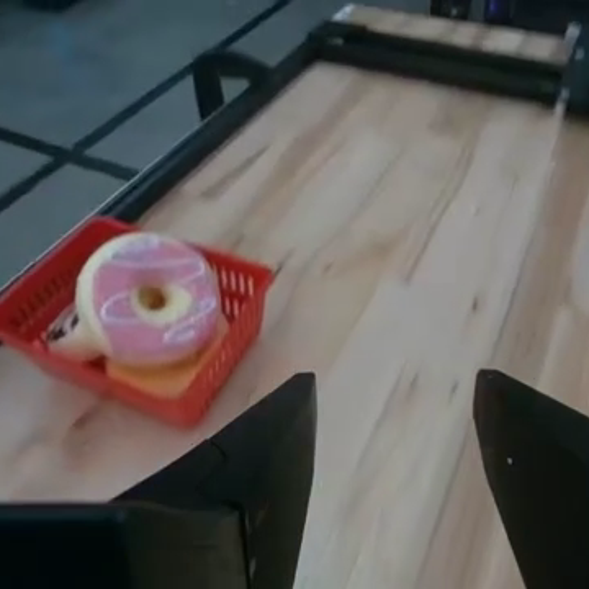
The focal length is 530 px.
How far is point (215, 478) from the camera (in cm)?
6.3
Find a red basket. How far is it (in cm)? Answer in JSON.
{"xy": [17, 318], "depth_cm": 33.8}
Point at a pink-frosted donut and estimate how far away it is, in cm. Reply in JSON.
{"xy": [148, 293], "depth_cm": 31.5}
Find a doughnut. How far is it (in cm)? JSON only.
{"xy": [162, 382], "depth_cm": 31.4}
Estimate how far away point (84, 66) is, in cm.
262.4
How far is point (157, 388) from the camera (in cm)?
31.3
